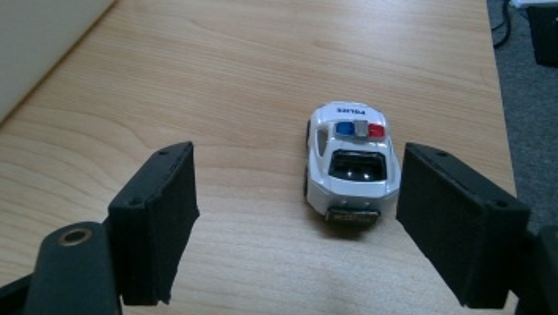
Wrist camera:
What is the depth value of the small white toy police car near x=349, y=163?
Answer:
14.8 cm
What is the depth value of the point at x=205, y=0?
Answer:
25.8 cm
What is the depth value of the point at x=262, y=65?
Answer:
22.1 cm
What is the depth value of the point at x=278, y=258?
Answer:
15.5 cm
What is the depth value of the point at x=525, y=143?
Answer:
95.3 cm
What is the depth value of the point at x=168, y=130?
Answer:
19.3 cm
